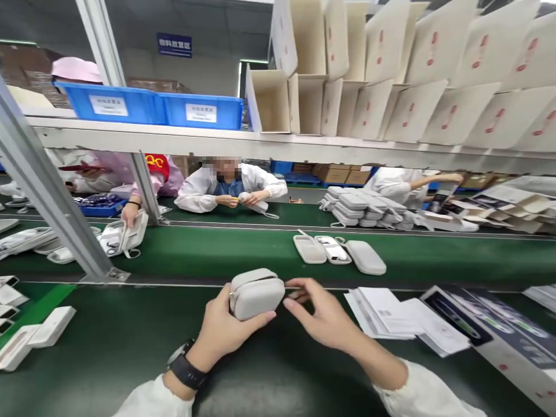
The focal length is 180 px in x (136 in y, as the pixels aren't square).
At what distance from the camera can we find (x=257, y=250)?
663 mm

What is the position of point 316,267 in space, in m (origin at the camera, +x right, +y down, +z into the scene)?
(0.127, 0.268, 0.652)

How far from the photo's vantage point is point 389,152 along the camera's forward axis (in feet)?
1.157

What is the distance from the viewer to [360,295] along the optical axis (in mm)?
523

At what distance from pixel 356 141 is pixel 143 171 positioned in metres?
0.628

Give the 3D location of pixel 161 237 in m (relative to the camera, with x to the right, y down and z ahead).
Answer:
(-0.484, 0.159, 0.681)

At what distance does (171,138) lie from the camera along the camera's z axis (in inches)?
10.74

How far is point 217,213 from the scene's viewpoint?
92.2 centimetres

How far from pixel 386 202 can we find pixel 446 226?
0.407m

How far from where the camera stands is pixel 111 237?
52.4cm

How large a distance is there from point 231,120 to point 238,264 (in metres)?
0.555

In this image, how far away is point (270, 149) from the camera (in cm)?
31.0

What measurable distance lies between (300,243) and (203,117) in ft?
2.055

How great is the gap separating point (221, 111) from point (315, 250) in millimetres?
631

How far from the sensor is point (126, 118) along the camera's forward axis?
0.260 m

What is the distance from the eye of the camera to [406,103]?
306mm

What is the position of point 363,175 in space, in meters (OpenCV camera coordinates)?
(1.632, -0.864, 3.897)
